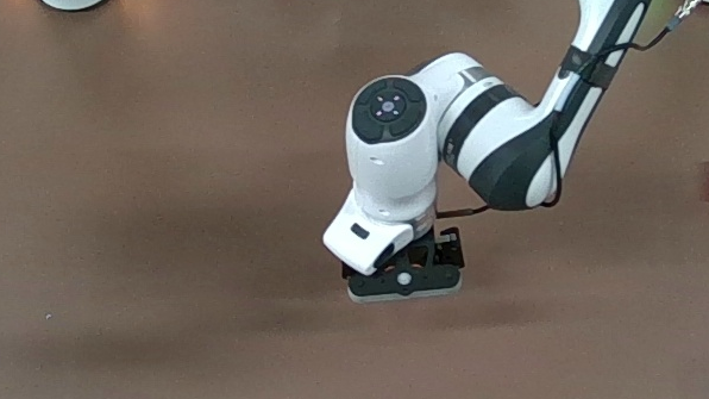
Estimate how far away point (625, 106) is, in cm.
120.9
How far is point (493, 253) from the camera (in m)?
1.128
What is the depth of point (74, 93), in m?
1.236
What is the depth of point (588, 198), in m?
1.165
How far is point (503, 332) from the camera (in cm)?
108.6
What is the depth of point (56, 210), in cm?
116.8
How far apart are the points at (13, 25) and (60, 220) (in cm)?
36.8
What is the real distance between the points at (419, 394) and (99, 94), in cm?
68.6
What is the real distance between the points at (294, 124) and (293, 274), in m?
0.242
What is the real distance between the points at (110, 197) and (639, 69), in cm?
84.0
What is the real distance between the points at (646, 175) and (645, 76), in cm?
17.2
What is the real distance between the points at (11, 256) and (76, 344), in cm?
17.3
